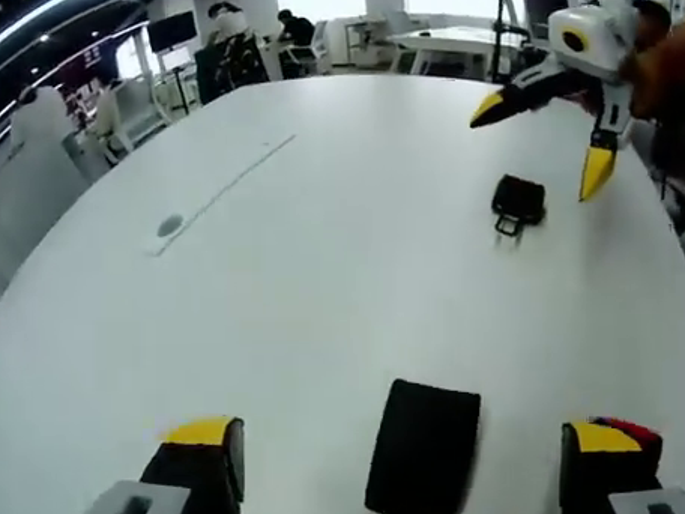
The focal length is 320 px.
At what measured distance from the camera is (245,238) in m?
0.334

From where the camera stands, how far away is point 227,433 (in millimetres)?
86

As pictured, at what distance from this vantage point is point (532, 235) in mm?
266

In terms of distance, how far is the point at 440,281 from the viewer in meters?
0.246

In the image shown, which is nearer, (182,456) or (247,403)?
(182,456)

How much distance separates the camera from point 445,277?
0.248 meters

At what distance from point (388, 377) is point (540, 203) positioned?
223 mm

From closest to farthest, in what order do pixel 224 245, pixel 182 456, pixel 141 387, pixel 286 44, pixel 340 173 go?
pixel 182 456 < pixel 141 387 < pixel 224 245 < pixel 340 173 < pixel 286 44

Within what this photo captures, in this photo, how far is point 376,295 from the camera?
0.248 meters

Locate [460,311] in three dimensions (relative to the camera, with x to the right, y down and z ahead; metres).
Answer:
(0.087, 0.041, 0.222)

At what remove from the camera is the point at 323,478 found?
0.156 metres

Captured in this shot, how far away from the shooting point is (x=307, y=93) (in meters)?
0.767

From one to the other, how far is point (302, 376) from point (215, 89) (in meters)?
2.883

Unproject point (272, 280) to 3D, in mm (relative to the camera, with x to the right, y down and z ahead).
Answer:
(-63, 20, 281)

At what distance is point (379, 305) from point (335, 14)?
5441mm

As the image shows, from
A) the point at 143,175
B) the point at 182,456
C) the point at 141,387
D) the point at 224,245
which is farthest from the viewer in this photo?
the point at 143,175

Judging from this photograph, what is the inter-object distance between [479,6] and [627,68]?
459.2cm

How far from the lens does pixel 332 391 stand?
0.197 m

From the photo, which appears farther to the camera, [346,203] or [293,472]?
[346,203]

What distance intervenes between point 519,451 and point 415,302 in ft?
0.436

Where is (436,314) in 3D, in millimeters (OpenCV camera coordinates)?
(69, 43, 224)

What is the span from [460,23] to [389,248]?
15.288 feet

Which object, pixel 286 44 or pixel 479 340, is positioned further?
pixel 286 44
